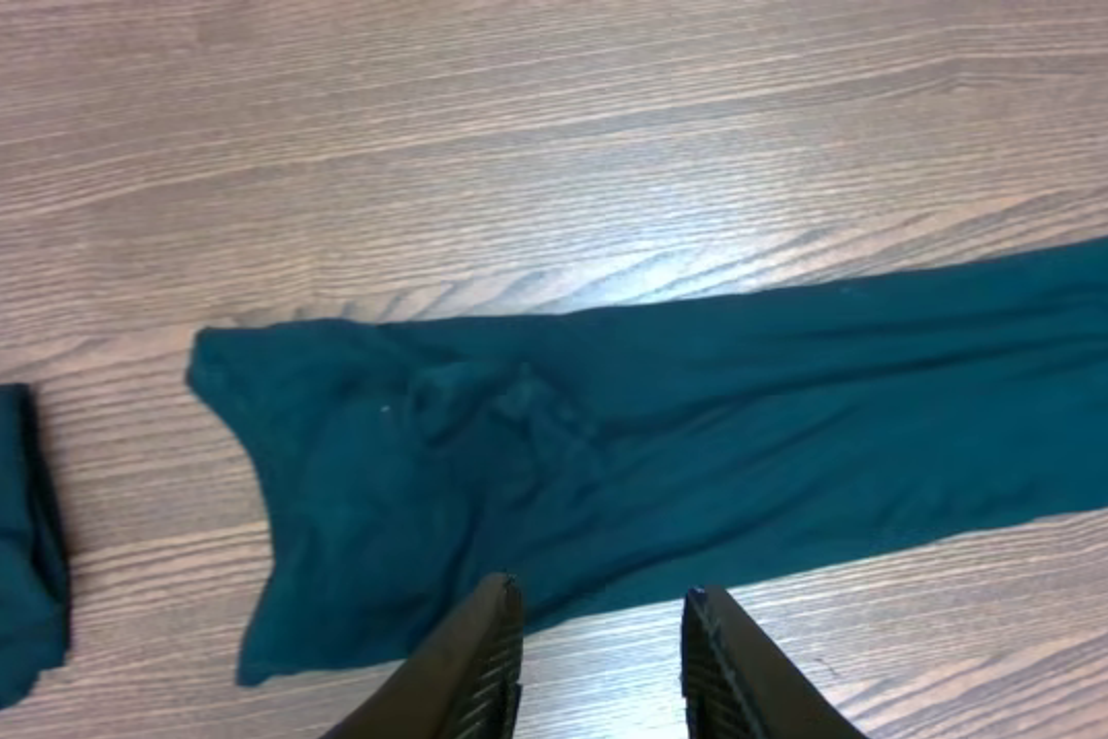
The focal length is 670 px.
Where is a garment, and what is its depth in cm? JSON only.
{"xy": [773, 412], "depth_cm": 41.5}
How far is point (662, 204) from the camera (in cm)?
42.5
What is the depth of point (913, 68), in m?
0.447
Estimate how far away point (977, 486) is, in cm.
42.2
